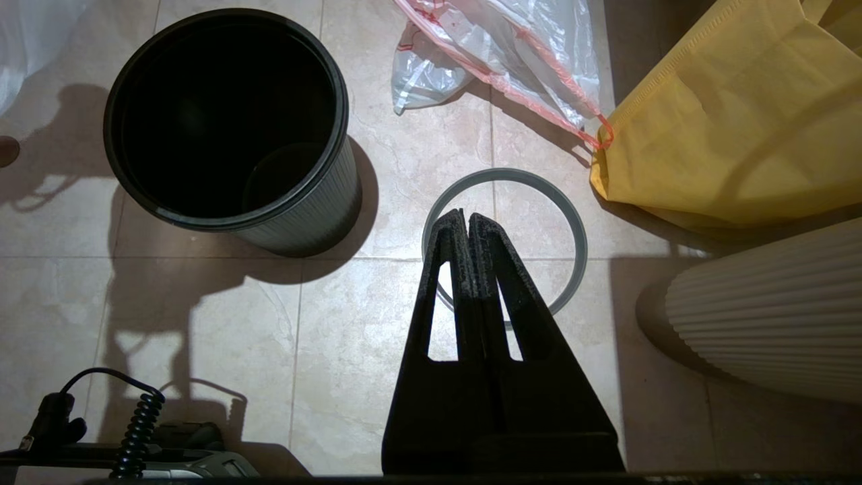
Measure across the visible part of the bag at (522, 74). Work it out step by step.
Actual span ≈ 31.8 cm
Opposite edges: (392, 74), (597, 74)
Span in pixels = 597 - 392 = 205 px
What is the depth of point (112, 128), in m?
0.430
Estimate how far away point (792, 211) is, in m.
0.479
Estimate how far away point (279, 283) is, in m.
0.663
